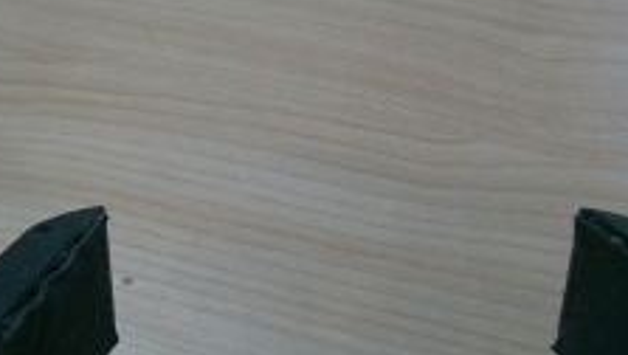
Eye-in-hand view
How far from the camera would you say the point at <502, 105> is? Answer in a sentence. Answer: The depth of the point at <502, 105> is 20.8 centimetres.
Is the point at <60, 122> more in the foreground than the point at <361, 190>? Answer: no
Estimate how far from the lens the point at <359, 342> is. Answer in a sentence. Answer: The point at <359, 342> is at a depth of 15.4 centimetres.
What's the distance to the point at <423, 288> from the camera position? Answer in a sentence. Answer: The camera sees the point at <423, 288> at a depth of 16.3 centimetres.
